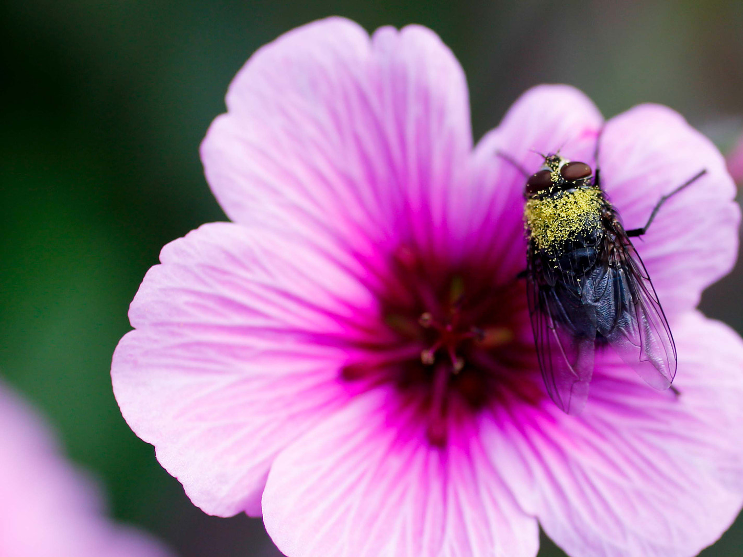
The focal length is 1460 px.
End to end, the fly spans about 1 cm.
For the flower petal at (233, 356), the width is 1 cm.
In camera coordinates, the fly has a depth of 6 cm.
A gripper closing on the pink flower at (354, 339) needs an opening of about 3 cm.
